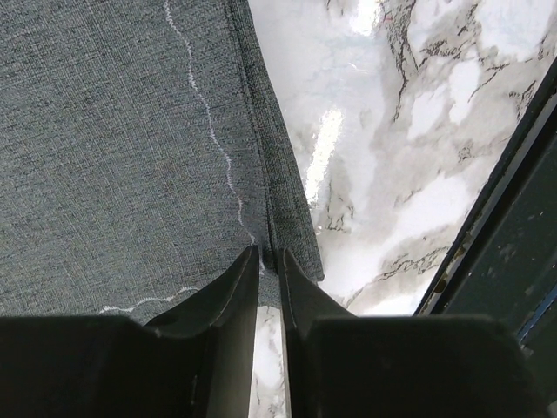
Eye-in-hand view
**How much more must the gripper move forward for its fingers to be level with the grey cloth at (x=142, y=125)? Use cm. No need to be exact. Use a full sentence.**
To be level with the grey cloth at (x=142, y=125), the gripper must still advance 4 cm.

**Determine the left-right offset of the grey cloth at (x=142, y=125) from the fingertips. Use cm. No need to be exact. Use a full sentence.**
For the fingers to line up with the grey cloth at (x=142, y=125), the hand should shift 5 cm left.

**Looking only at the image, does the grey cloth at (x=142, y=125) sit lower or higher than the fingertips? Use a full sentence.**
In the image, the grey cloth at (x=142, y=125) appears higher than the fingertips.

